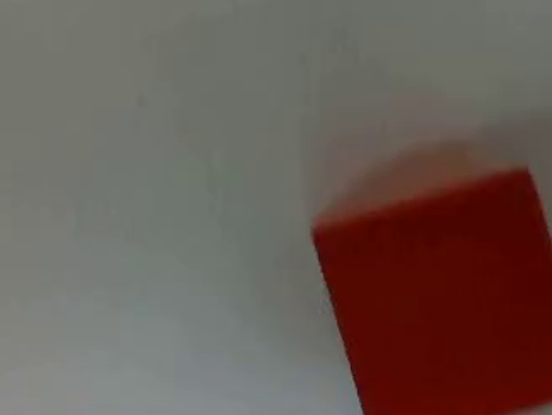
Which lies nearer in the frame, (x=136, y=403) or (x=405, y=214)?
(x=405, y=214)

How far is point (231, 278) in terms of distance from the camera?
0.256 meters

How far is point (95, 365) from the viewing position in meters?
0.257

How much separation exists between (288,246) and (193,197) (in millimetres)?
26

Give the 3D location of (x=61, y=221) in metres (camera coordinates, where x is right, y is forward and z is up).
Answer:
(-0.052, 0.258, -0.003)

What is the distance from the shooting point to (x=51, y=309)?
258mm

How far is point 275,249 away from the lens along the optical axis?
0.256m

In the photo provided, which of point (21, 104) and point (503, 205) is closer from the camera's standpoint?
point (503, 205)

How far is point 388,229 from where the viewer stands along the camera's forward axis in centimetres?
20.1

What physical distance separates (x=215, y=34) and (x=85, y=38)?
32mm

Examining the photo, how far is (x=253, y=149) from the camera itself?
25.7 cm

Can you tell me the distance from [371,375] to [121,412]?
0.079 metres

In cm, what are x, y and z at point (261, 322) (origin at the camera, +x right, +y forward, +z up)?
(-0.4, 25.6, -2.9)

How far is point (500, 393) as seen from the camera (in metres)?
0.202

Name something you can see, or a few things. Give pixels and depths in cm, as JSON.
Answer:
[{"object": "cube", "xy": [449, 310], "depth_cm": 20.1}]

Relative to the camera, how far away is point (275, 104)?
0.845ft
